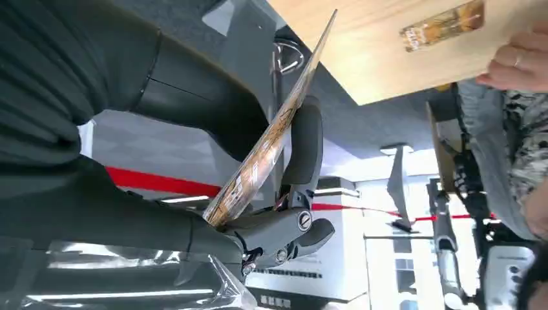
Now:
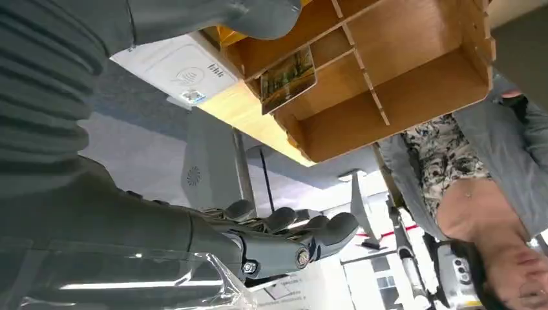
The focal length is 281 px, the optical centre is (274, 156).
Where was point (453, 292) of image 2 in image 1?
[497, 300]
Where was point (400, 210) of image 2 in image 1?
[450, 195]
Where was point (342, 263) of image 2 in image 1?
[365, 237]
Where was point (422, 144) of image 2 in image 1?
[532, 106]
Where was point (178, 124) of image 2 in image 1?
[214, 55]
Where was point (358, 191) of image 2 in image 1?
[400, 168]
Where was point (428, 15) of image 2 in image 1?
out of view
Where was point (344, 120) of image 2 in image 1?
out of view
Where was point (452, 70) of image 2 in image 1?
out of view
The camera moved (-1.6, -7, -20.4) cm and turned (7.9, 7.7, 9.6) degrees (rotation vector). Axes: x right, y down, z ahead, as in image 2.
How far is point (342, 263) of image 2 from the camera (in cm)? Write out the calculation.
In image 1: (365, 237)
Lens distortion: small
Corrected for the turn = (365, 237) rotated by (-7.9, -7.7, -9.6) degrees = (343, 263)
Disparity in x = 343 - 342 = 1 px, too small to triangulate
Depth: about 581.4 cm
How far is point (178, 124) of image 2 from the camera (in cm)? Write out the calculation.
In image 1: (214, 55)
Lens distortion: small
Corrected for the turn = (214, 55) rotated by (-7.9, -7.7, -9.6) degrees = (163, 108)
Disparity in y = 108 - 124 = -16 px
Pixels from centre = 108 - 156 = -48 px
Depth = (focal length * move down - pixels from centre * move ahead) / disparity = (281 * (-7) - (-48) * (-20.4)) / (-16) = (-1967 - 979.2) / (-16) = -2946.2 / (-16) = 184.1 cm
